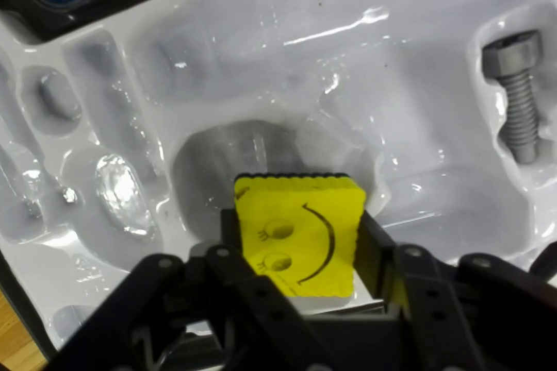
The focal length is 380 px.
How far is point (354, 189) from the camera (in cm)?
14.7
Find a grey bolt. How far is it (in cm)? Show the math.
Location: (518, 95)
Endpoints: (512, 34), (512, 154)
Size in pixels = 154 - 34 = 120 px
Actual size ≈ 4.8 cm
Distance from the camera = focal length * actual size / size in pixels = 380 * 4.8 / 120 = 15.2 cm
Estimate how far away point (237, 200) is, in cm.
15.0
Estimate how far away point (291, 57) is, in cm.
16.7
